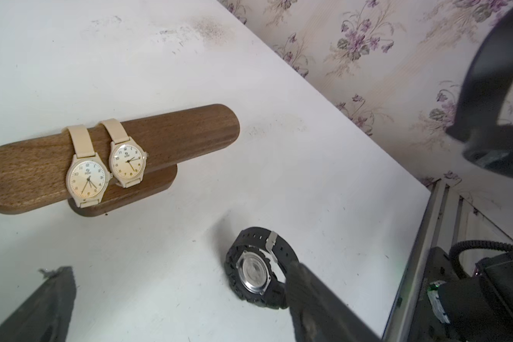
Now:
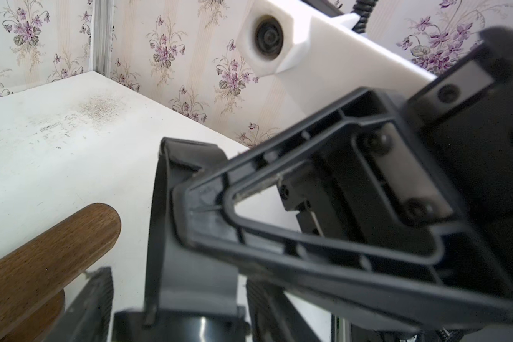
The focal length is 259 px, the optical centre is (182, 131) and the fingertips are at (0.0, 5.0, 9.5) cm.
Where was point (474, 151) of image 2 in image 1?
out of view
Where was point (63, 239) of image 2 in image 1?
[197, 121]
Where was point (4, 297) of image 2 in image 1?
[156, 144]
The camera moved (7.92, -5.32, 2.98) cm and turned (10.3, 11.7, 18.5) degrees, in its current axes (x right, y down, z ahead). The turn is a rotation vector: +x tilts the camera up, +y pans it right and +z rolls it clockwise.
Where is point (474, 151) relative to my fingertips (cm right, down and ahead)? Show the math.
In image 1: out of view, so can't triangulate
Depth: about 7.5 cm
Right of the camera = (x - centre x) * depth / focal length = (474 - 182) * 7.5 / 259 = 8.5 cm
Down from the camera = (y - centre y) * depth / focal length = (151 - 131) * 7.5 / 259 = 0.6 cm
From the fingertips = (right, down, depth) - fingertips = (8.5, 0.6, 7.5) - (0.0, 5.0, 9.5) = (8.5, -4.4, -2.0) cm
Is that point where the fingertips would close? no
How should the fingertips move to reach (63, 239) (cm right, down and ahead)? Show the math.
In image 1: (197, 121)
Lens distortion: small
Without the rotation = (197, 121) rotated by (-10.3, -11.7, -18.5) degrees = (148, 172)
Shift in x = 148 - 63 = 85 px
Pixels from centre = 148 - 182 = -34 px
Depth = (focal length * move right - pixels from centre * move ahead) / shift = (259 * 7.92 - (-34) * 2.98) / 85 = (2051.28 - (-101.32)) / 85 = 2152.6 / 85 = 25.3 cm
Right of the camera: about -11.7 cm
Down from the camera: about 9.9 cm
From the fingertips = (right, down, depth) - fingertips = (-11.7, 9.9, 25.3) - (0.0, 5.0, 9.5) = (-11.7, 4.9, 15.8) cm
Is that point where the fingertips would close? no
